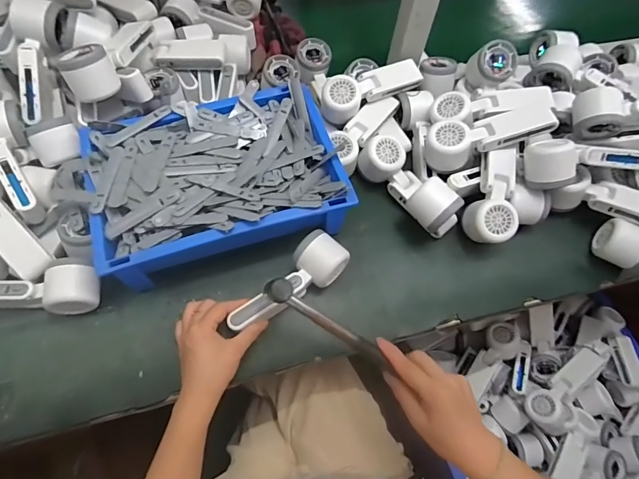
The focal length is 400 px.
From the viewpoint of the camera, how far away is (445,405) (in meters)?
0.401

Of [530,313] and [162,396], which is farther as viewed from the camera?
[530,313]

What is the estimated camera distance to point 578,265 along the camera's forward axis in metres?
0.578

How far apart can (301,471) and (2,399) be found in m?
0.383

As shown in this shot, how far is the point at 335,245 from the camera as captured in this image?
0.516 m

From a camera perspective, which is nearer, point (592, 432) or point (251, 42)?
point (251, 42)

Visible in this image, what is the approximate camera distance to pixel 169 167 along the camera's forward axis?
49.8 cm

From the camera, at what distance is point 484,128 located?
544mm

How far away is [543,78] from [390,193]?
30.2 cm

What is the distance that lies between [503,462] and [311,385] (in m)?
0.272

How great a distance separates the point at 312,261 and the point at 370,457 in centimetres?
29.3

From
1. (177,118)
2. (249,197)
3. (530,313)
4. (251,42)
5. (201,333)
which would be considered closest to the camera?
(201,333)

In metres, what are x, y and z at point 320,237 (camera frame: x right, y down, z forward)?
(0.000, -0.002, 0.515)

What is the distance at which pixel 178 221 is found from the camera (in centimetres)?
46.6

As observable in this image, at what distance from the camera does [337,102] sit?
579mm

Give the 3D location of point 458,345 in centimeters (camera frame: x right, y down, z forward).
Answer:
(29.3, 22.3, 86.1)

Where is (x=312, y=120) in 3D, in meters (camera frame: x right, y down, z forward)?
(-0.009, -0.162, 0.549)

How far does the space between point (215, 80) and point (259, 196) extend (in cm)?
24.0

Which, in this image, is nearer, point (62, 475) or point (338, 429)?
point (338, 429)

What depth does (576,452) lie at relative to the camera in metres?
0.736

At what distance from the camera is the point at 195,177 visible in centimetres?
50.2

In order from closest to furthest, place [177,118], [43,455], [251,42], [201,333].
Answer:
1. [201,333]
2. [177,118]
3. [251,42]
4. [43,455]

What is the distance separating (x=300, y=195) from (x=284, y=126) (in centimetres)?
11.8
